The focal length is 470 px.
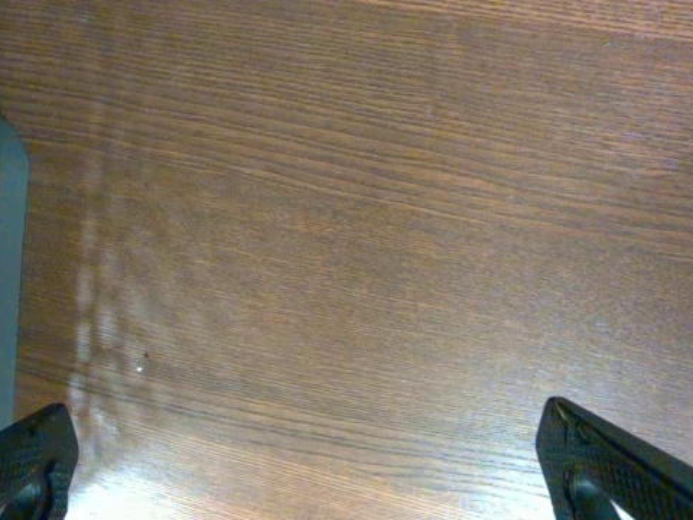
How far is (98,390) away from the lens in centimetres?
31.1

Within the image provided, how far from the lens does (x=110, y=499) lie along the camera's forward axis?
326 mm

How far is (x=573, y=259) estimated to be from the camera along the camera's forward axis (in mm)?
269

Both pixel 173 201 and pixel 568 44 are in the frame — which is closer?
pixel 568 44

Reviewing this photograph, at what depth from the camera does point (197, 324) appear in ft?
0.972

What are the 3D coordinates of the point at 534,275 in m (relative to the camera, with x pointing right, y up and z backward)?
(0.106, -0.009, -0.272)

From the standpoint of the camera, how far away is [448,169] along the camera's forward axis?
267 millimetres

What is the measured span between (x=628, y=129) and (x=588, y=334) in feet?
0.371

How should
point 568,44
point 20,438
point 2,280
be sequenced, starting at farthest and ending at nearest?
point 2,280 > point 568,44 > point 20,438

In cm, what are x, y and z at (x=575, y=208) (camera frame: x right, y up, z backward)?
(12.4, 2.8, -26.5)

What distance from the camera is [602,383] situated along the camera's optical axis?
280 mm

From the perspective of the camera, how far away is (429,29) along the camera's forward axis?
0.255 meters

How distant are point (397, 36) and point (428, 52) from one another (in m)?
0.019

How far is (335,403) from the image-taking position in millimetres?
297

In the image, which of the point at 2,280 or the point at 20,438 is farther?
the point at 2,280

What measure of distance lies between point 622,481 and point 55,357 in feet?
1.120

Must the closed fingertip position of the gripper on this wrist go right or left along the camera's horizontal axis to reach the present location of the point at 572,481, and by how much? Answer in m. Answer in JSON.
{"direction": "right", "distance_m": 0.048}

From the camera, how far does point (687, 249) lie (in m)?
0.263

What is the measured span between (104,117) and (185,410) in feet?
0.644

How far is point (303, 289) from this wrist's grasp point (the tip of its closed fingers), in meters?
0.193

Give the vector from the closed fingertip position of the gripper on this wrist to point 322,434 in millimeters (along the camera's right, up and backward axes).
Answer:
(-8, -78, -207)

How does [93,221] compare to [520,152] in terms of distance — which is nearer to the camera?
[520,152]

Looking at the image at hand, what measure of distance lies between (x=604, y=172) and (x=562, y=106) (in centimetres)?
4.2

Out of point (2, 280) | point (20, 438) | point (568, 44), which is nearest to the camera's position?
point (20, 438)

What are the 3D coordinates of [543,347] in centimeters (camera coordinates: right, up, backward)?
(11.3, -5.1, -27.9)

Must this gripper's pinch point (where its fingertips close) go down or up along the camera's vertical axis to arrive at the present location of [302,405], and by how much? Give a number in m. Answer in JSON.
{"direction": "down", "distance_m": 0.059}

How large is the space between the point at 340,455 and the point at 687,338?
0.212 metres
